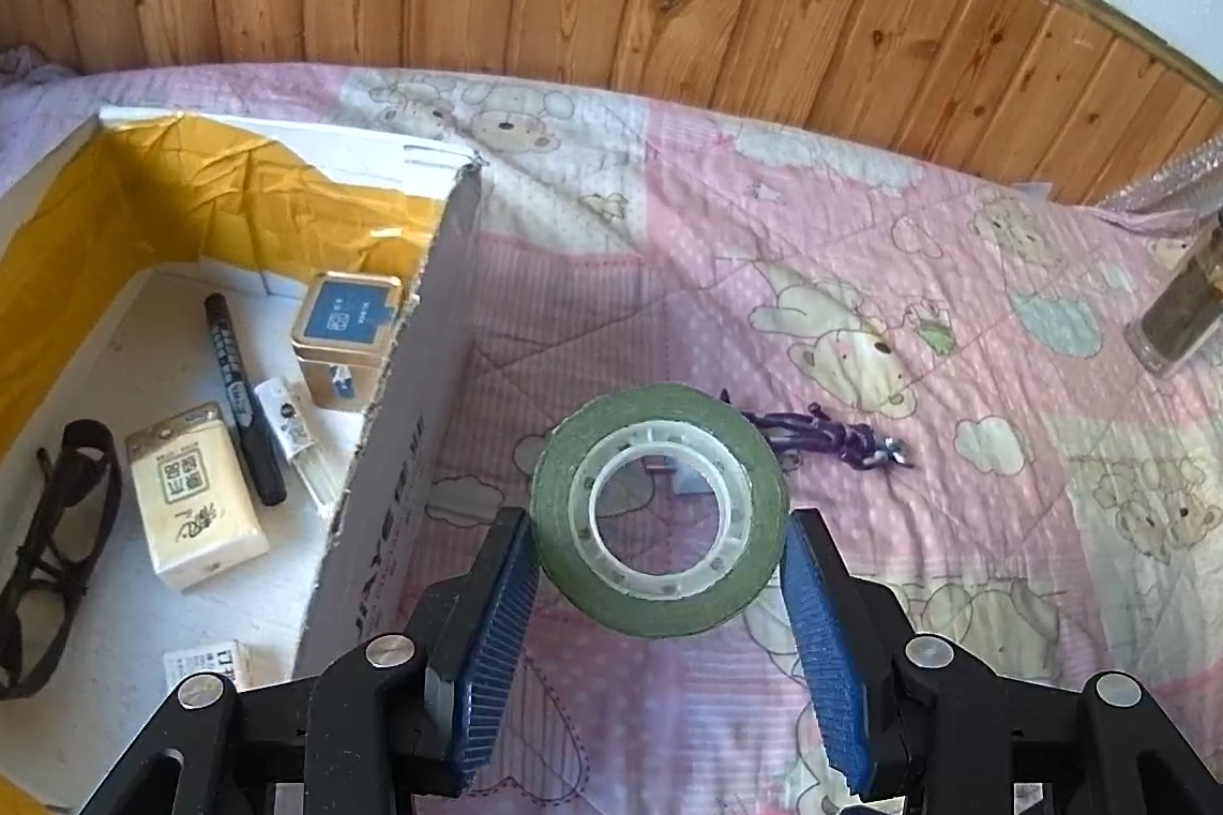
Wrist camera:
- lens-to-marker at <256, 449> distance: 26.2 cm
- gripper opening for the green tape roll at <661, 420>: 4.7 cm
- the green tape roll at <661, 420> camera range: 12.3 cm
